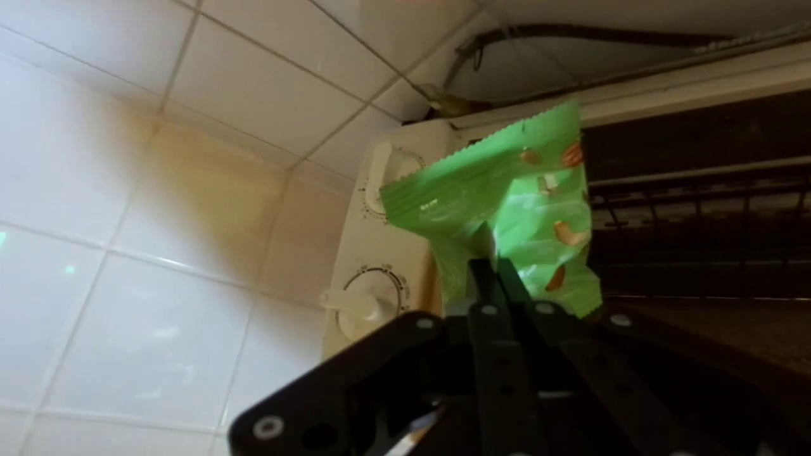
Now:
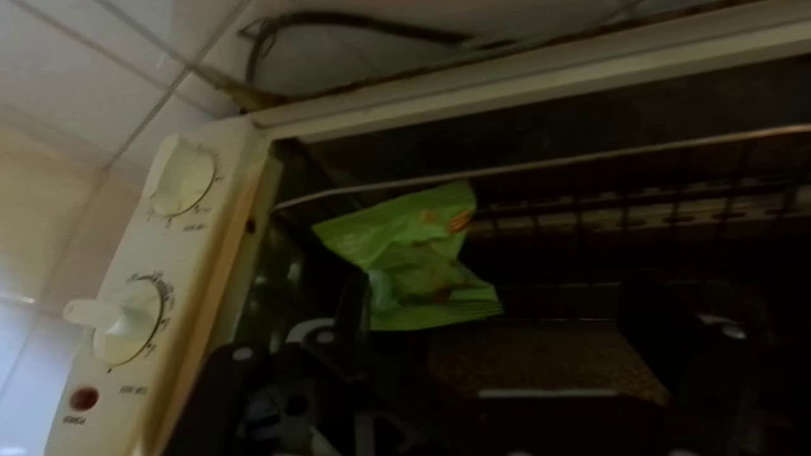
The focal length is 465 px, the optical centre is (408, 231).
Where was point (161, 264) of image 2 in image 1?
[388, 257]
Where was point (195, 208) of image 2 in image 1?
hidden
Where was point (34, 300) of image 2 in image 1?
[250, 283]
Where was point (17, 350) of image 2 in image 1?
[244, 324]
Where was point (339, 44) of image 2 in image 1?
[540, 50]
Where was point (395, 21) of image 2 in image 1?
[602, 26]
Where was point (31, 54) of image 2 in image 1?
[256, 80]
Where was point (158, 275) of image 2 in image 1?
[388, 267]
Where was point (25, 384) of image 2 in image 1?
[253, 352]
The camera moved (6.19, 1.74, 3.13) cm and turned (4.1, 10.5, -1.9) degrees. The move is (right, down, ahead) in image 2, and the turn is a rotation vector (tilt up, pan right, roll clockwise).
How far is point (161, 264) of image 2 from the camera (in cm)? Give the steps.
Same point in image 1: (388, 257)
Lens distortion: small
Corrected for the turn = (388, 257) rotated by (-4.1, -10.5, 1.9) degrees = (299, 290)
Disparity in x = 299 - 161 = 138 px
Pixels from centre = 299 - 408 = -109 px
Depth = (focal length * move right - pixels from centre * move ahead) / disparity = (465 * 6.19 - (-109) * 3.13) / 138 = (2878.35 - (-341.17)) / 138 = 3219.52 / 138 = 23.3 cm
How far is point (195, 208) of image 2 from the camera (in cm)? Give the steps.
Same point in image 1: hidden, so can't triangulate
Estimated depth ~ 24.2 cm
